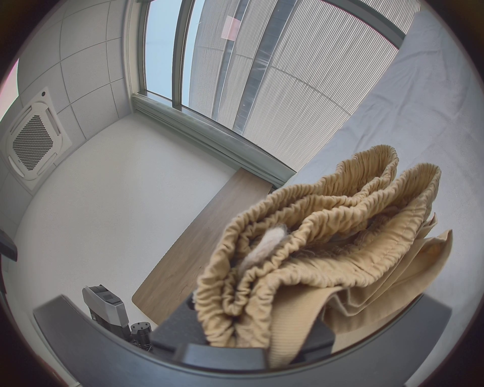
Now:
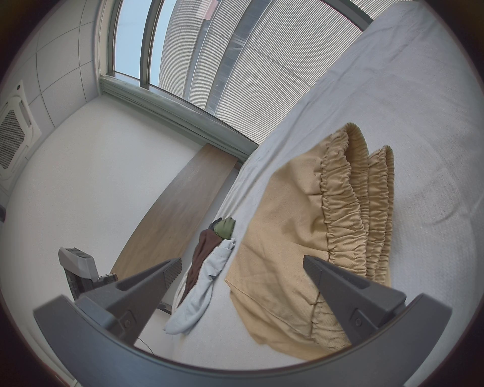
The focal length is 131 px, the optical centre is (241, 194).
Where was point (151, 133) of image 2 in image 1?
[184, 155]
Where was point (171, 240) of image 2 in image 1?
[201, 270]
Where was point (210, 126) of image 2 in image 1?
[245, 150]
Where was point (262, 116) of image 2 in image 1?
[299, 141]
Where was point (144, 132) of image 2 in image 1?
[177, 153]
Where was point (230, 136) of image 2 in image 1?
[266, 161]
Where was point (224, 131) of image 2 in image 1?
[259, 156]
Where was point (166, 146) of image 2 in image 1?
[199, 169]
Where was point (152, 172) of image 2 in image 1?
[184, 196]
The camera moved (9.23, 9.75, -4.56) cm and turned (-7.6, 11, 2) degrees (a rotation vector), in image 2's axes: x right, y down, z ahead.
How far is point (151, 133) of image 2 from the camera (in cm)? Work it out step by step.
Match in image 1: (184, 155)
Lens distortion: too large to triangulate
Estimated depth ≈ 117.9 cm
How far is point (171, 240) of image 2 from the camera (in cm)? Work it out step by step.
Match in image 1: (201, 270)
Lens distortion: too large to triangulate
Estimated depth ≈ 83.5 cm
